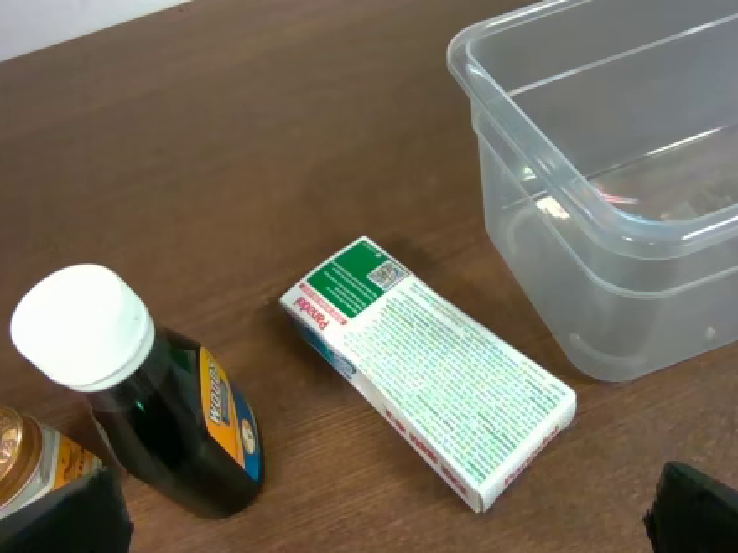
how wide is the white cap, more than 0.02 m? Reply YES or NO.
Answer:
YES.
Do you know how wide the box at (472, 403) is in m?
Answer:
0.051 m.
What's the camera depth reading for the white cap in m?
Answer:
0.138 m.
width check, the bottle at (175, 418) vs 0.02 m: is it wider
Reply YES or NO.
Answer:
YES.
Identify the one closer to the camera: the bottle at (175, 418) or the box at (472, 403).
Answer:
The bottle.
